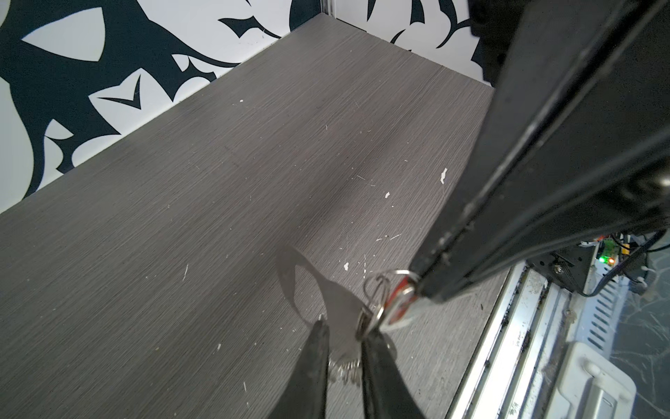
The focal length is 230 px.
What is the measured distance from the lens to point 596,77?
1.90 inches

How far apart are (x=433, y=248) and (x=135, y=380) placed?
16.26 inches

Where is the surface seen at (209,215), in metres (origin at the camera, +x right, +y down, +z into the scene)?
(-0.227, 0.025, 0.397)

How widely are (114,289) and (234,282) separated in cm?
17.6

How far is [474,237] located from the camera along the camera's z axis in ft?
0.198

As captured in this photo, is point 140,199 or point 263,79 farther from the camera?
point 263,79

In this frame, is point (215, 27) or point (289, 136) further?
point (215, 27)

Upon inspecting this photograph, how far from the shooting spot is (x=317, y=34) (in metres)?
0.664

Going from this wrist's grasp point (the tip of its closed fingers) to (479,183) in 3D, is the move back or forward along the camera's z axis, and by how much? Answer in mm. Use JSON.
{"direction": "back", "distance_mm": 35}

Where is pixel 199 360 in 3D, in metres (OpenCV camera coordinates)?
(-0.185, 0.192, 0.299)

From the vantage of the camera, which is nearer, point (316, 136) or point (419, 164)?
point (419, 164)

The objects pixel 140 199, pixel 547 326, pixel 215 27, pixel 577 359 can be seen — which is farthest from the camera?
pixel 215 27

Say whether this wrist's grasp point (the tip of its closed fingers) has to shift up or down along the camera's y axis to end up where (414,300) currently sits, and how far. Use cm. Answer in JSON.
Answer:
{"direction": "up", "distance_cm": 2.2}

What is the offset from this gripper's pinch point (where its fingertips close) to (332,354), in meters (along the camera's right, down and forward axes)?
(-0.013, 0.134, 0.205)

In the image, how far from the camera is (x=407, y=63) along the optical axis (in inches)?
23.12

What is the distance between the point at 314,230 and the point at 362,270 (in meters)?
0.096

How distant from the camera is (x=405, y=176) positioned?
42.5 cm

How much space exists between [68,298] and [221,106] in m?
0.402

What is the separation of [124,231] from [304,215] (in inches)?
11.80

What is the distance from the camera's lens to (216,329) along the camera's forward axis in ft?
1.035

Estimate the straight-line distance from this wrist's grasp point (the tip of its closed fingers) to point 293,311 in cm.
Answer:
25.8

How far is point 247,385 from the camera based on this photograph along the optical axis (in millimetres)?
286

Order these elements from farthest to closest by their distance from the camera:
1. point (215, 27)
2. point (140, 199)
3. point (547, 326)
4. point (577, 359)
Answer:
point (215, 27), point (140, 199), point (547, 326), point (577, 359)

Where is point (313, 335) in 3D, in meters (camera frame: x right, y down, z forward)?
(-0.010, 0.044, 0.081)

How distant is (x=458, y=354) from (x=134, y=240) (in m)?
0.506

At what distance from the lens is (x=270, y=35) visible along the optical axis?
657 mm

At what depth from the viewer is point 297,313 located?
323 mm
